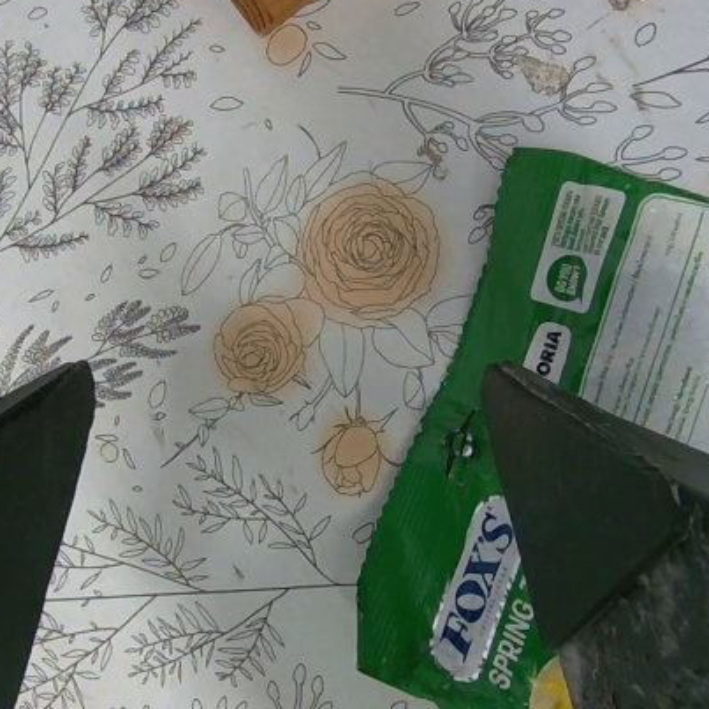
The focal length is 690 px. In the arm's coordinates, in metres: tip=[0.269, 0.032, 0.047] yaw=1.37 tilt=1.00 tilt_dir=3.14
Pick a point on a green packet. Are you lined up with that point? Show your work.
Green packet: pixel (447, 616)
Spot straight below the gripper: (334, 376)
Offset right in the image ≈ 0.030 m
Offset up in the image ≈ -0.058 m
Image right, in the arm's axes = (cos(yaw), sin(yaw)) = (cos(1.37), sin(1.37)) = (0.199, 0.980)
Image up, in the arm's axes = (-sin(yaw), cos(yaw)) = (-0.980, 0.199)
Move = offset right × image right + offset up × image up = 0.030 × (0.199, 0.980) + (-0.058) × (-0.980, 0.199) = (0.063, 0.018) m
Target = tip + move = (0.269, 0.032) + (0.063, 0.018) = (0.332, 0.050) m
Distance to move = √(0.063² + 0.018²) = 0.066 m
Lined up (within 0.02 m)? 0.066 ≥ 0.02, so no
